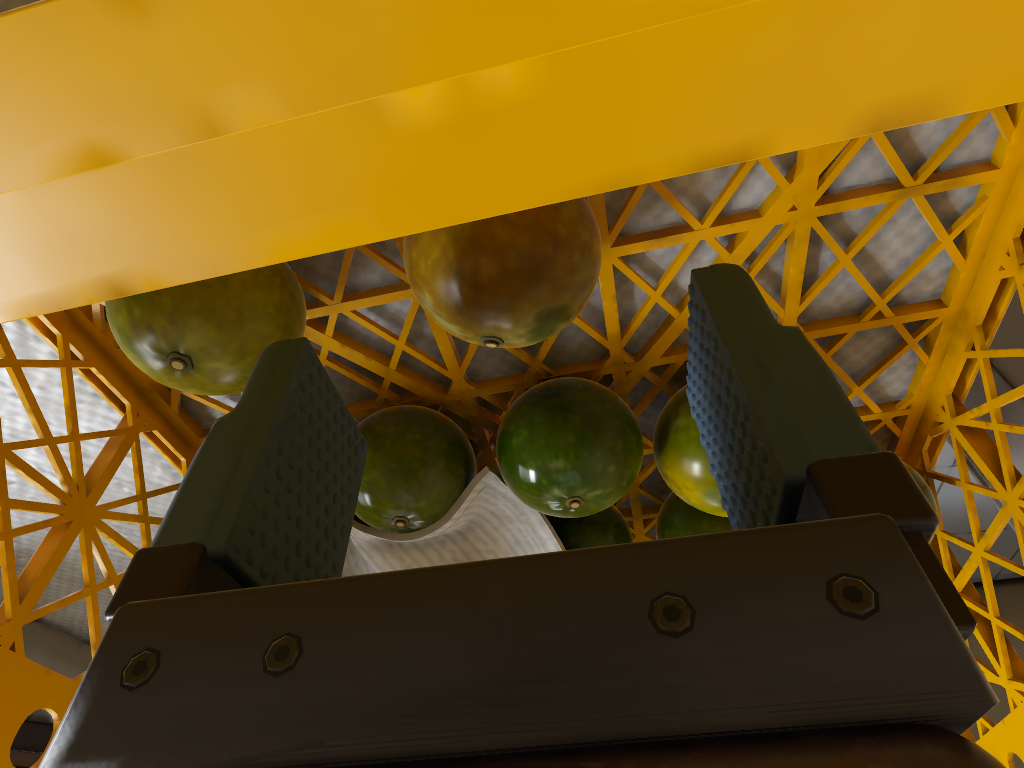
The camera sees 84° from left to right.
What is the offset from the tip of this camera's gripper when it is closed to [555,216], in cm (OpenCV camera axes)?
(1.2, -3.8, 1.2)

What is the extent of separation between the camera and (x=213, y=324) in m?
0.160

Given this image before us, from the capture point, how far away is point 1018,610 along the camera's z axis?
153.5 cm

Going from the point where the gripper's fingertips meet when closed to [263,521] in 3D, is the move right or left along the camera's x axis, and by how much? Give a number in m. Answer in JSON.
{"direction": "left", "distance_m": 0.042}

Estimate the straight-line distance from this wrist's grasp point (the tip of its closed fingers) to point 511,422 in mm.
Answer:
86

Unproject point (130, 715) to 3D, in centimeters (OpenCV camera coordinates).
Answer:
(-4.2, 3.6, 6.3)

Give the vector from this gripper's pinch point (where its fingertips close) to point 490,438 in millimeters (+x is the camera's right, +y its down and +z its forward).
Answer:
(-9, 29, 134)

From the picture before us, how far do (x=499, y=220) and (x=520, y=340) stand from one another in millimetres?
35

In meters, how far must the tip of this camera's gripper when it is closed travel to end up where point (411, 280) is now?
0.046

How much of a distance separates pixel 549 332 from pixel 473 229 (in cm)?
3.7

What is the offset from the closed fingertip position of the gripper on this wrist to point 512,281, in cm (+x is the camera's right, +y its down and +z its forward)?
(0.1, -2.2, 1.2)

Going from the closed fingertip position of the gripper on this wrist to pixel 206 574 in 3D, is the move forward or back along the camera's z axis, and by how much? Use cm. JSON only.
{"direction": "back", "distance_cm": 4.6}

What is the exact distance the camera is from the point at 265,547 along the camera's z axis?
0.315 ft

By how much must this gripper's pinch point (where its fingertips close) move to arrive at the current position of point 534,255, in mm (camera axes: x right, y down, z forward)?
(6, -28, 10)

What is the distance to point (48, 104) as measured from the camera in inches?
1.10

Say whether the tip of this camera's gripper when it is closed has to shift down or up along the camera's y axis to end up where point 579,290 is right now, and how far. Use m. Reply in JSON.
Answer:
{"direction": "up", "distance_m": 0.022}

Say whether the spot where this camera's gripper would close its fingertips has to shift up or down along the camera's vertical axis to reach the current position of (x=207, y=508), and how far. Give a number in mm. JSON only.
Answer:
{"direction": "down", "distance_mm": 23}

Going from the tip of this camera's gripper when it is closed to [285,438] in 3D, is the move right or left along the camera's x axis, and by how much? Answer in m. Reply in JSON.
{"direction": "left", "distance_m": 0.042}

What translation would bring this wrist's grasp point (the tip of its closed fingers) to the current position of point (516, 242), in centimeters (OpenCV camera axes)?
(0.2, -3.1, 0.9)

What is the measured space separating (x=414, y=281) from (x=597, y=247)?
51mm
